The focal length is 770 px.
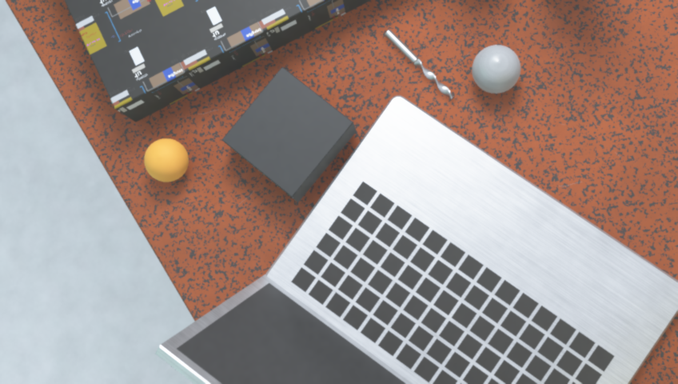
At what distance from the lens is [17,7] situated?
75.9 centimetres

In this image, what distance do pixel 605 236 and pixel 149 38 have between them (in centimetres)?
43.8

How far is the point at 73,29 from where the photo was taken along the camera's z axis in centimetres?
75.1

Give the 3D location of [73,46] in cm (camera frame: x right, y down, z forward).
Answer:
(-25.9, -14.1, 74.9)

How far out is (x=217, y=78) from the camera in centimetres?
72.8

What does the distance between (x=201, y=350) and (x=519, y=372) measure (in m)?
0.285

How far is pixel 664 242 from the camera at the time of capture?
675 millimetres

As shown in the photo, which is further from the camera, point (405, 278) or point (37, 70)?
point (37, 70)

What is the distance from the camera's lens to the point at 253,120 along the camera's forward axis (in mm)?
682

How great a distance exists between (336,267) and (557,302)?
195 mm

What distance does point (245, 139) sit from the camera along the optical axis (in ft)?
2.231

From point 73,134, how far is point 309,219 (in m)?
1.044

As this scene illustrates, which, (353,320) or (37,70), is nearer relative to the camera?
(353,320)

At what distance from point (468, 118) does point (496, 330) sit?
19.2 cm

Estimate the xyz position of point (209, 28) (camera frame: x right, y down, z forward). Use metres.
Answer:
(-0.115, -0.145, 0.681)

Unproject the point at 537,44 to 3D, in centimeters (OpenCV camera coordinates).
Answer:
(18.3, -13.6, 70.8)

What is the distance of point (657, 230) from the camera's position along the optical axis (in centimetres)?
67.6

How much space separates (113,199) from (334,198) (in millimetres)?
979

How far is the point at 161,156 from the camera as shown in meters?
0.684

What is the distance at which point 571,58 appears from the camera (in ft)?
2.308
